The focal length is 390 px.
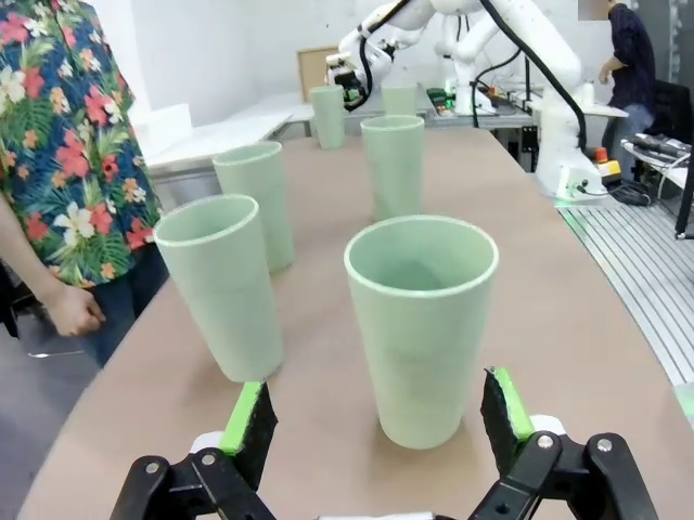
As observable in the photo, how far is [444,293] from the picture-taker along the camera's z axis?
0.18 meters

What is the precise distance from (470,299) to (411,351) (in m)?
0.04

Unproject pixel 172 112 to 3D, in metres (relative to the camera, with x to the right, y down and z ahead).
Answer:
(-0.733, -0.651, 1.442)

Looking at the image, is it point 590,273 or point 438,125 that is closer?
point 590,273

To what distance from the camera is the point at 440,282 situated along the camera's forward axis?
269 mm

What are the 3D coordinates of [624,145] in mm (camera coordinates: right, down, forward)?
(914, -405, 1032)

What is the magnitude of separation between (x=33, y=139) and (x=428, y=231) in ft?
2.12

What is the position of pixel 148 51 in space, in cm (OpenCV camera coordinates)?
(-108.3, -117.1, 170.5)

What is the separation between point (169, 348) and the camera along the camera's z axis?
410 millimetres

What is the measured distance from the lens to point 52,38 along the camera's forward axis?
46.1 cm

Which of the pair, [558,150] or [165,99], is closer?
[558,150]

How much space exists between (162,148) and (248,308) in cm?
135.1

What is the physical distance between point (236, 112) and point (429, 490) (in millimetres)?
3075

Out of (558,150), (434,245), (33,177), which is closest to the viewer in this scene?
(434,245)

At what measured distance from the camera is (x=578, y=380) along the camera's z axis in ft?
1.01

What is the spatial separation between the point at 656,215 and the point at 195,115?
7.999 ft

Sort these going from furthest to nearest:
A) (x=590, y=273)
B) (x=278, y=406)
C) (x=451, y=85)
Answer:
(x=451, y=85)
(x=590, y=273)
(x=278, y=406)

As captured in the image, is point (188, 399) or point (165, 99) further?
point (165, 99)

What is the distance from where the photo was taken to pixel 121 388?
1.179 ft

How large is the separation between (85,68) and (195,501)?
31.09 inches

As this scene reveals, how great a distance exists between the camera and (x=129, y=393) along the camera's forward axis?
35.3 centimetres

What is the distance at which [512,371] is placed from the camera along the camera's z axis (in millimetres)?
332

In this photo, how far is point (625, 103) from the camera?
5.898 feet
